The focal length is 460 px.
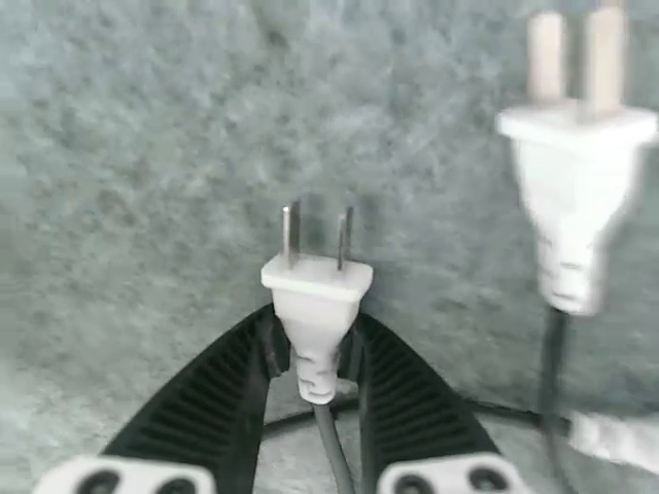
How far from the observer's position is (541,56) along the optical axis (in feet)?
0.277

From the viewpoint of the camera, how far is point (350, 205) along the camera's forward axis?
10.7cm

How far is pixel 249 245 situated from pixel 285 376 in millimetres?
42

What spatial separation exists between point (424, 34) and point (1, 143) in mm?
109

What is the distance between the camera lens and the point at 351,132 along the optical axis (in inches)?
3.92

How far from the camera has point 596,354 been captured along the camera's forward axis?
0.359ft

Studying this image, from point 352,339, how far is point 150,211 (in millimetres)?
61

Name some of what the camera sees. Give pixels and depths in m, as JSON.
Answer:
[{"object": "two-prong plug", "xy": [314, 281], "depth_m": 0.102}]

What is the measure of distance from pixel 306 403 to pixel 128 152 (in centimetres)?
8.4

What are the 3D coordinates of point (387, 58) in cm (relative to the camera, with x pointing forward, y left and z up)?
(9.2, -0.9, 3.7)

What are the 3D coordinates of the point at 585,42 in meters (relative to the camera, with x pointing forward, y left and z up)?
(0.083, -0.044, 0.037)

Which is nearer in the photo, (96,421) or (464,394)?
(464,394)

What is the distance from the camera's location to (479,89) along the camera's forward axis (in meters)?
0.090

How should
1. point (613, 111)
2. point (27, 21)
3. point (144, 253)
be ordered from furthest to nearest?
point (144, 253), point (27, 21), point (613, 111)

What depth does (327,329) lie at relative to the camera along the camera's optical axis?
0.357 feet

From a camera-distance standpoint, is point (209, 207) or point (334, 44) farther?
point (209, 207)

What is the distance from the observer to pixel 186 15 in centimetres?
9.6

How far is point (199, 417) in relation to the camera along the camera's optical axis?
0.284 ft
